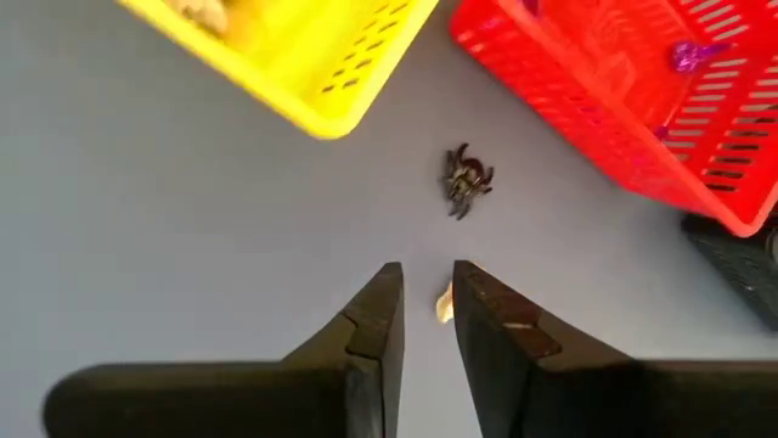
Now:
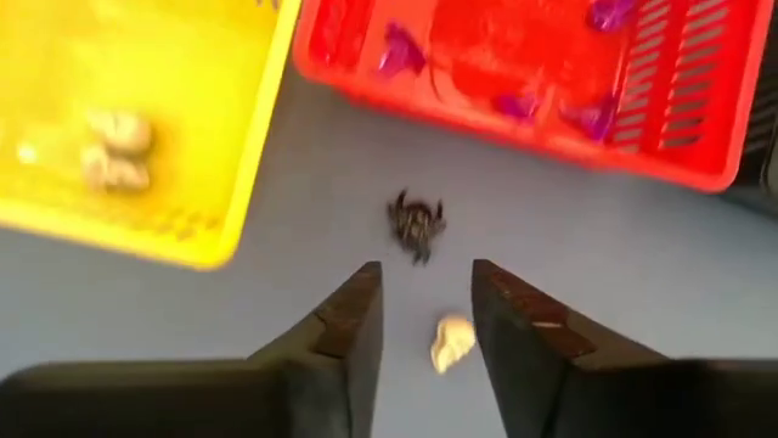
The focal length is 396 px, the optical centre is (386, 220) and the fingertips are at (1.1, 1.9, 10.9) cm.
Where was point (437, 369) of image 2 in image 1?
[434, 320]
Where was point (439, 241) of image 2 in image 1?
[479, 202]
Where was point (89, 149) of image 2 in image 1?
out of view
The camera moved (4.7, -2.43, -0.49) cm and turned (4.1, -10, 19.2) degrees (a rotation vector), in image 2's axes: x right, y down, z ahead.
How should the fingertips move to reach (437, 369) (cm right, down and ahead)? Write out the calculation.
Same point in image 1: (434, 320)
Lens distortion: small
With the camera's turn undone = (434, 320) rotated by (-4.1, 10, -19.2) degrees = (545, 321)
Disparity in x = 545 − 437 = 108 px
Pixels from centre = 545 − 386 = 159 px
Depth = (focal length × move right − pixels from centre × move ahead) / disparity = (396 × 4.7 − 159 × (-0.49)) / 108 = (1861.2 − (-77.91)) / 108 = 1939.11 / 108 = 18.0 cm
Right of the camera = (x − centre x) × depth / focal length = (437 − 386) × 18.0 / 396 = 2.3 cm
Down from the camera = (y − centre y) × depth / focal length = (369 − 220) × 18.0 / 396 = 6.8 cm
Offset = (right, down, depth) − fingertips = (2.3, 6.8, 18.0) − (1.1, 1.9, 10.9) = (1.2, 4.9, 7.1) cm
Between the fingers? no
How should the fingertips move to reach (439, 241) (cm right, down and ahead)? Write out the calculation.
Same point in image 1: (479, 202)
Lens distortion: small
With the camera's turn undone = (479, 202) rotated by (-4.1, 10, -19.2) degrees = (547, 187)
Disparity in x = 547 − 439 = 108 px
Pixels from centre = 547 − 386 = 161 px
Depth = (focal length × move right − pixels from centre × move ahead) / disparity = (396 × 4.7 − 161 × (-0.49)) / 108 = (1861.2 − (-78.89)) / 108 = 1940.09 / 108 = 18.0 cm
Right of the camera = (x − centre x) × depth / focal length = (439 − 386) × 18.0 / 396 = 2.4 cm
Down from the camera = (y − centre y) × depth / focal length = (241 − 220) × 18.0 / 396 = 1.0 cm
Offset = (right, down, depth) − fingertips = (2.4, 1.0, 18.0) − (1.1, 1.9, 10.9) = (1.3, -0.9, 7.1) cm
Between the fingers? no
